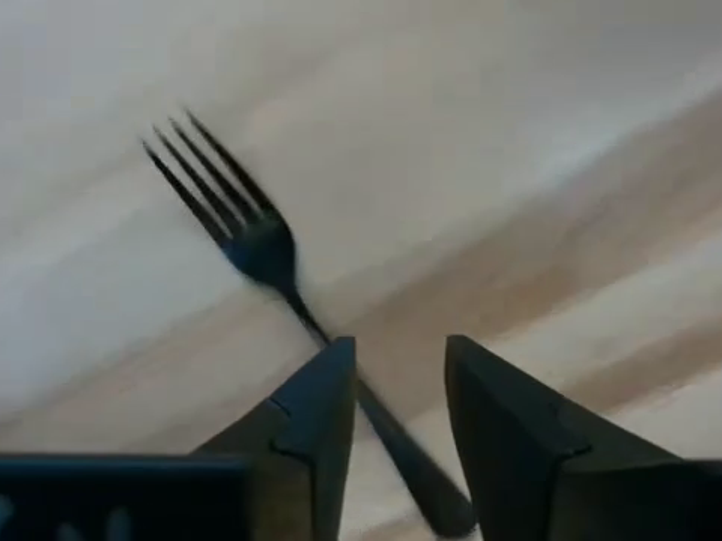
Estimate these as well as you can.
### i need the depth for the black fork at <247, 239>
0.168m.

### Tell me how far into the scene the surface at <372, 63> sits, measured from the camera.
0.162m.

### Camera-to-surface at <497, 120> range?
0.163m.

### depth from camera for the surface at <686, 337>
0.171m.

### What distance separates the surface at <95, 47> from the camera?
0.162m.

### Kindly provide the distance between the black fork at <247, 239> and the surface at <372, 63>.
0.072m.

